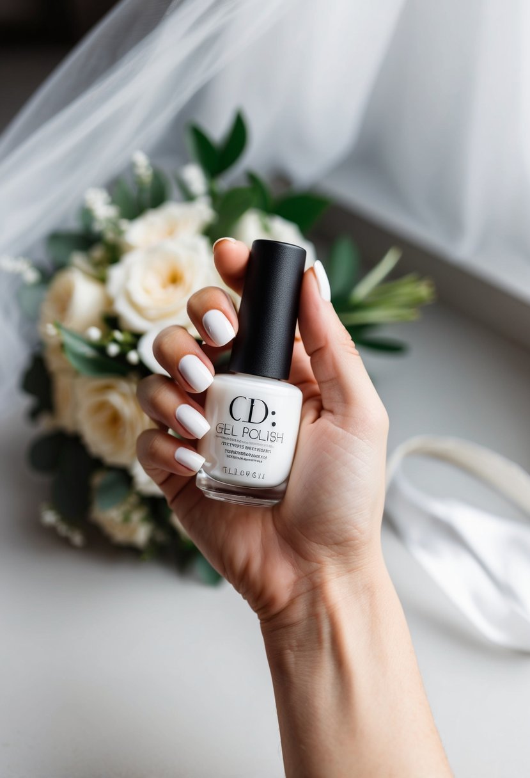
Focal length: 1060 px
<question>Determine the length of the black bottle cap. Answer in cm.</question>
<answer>Taking its longest dimension, the black bottle cap measures about 4.1 centimetres.</answer>
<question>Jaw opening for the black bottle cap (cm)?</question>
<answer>The breadth of the black bottle cap is about 1.7 centimetres.</answer>
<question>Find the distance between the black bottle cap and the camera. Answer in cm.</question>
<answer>Measured from the camera, the black bottle cap is 32.4 centimetres away.</answer>
